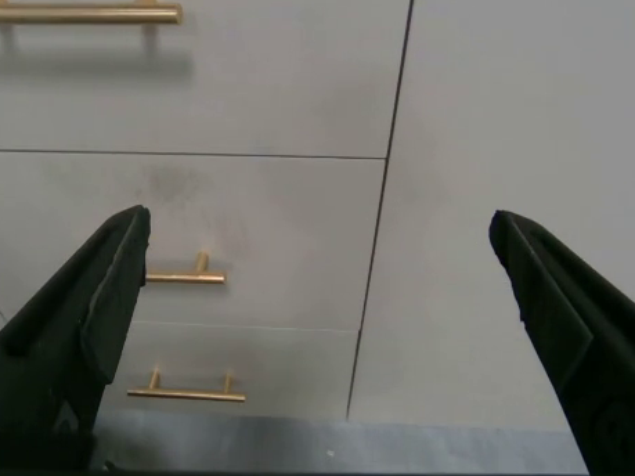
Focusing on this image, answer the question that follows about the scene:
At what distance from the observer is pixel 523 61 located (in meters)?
0.27

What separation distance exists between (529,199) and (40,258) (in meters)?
0.42

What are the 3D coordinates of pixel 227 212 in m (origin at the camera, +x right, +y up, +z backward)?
(-0.073, 0.020, -0.359)

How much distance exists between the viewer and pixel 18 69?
27.1 centimetres

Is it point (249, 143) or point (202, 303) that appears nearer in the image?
point (249, 143)

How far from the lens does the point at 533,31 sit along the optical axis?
0.26m

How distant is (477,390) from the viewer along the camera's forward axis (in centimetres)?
58.6

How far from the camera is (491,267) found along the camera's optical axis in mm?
410

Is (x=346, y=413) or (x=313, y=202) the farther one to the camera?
(x=346, y=413)

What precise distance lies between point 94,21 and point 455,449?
0.72 metres

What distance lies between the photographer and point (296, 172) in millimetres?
330

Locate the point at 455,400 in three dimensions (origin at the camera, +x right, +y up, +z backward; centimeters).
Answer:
(18.1, -21.5, -60.6)

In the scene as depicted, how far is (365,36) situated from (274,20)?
5.3cm

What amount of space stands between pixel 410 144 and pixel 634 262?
0.805ft

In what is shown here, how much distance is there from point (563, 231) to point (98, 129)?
1.197ft

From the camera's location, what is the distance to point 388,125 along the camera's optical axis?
30.1cm

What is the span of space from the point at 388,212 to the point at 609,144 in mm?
154

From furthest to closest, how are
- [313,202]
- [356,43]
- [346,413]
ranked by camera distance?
[346,413], [313,202], [356,43]

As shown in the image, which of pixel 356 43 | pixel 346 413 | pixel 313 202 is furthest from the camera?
pixel 346 413

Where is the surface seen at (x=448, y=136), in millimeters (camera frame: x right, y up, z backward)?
(88, 68, -308)

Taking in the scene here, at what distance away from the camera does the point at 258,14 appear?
0.818 feet

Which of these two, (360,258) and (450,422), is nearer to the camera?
(360,258)

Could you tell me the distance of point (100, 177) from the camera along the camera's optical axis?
0.33 meters
